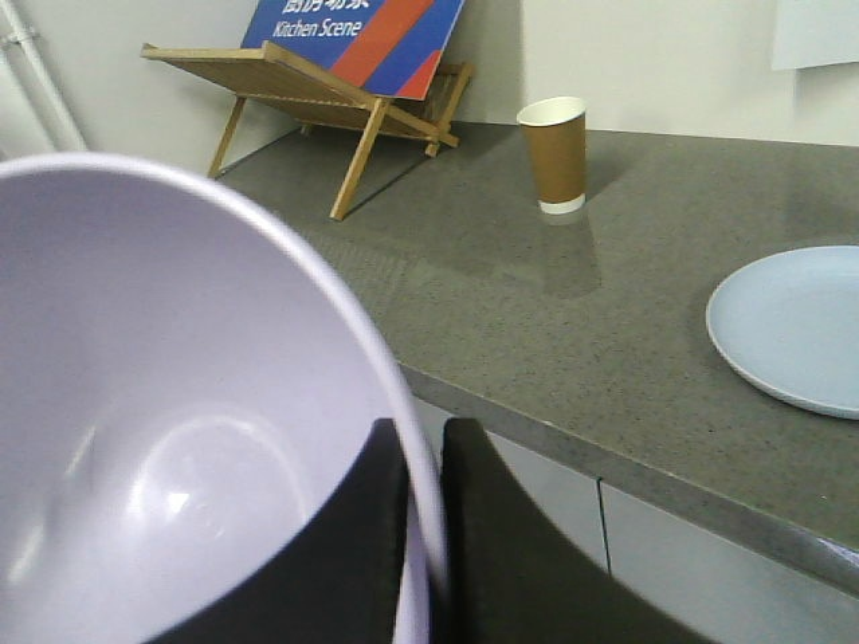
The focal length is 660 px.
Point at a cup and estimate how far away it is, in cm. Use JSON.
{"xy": [557, 153], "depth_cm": 83.7}
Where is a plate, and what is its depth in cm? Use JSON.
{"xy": [793, 329], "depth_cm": 59.9}
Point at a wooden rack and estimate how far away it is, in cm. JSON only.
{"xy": [309, 87], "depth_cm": 102.7}
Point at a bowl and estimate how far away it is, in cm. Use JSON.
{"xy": [163, 428], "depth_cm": 16.4}
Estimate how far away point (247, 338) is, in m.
0.153
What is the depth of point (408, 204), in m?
1.031
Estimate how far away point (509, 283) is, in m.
0.782
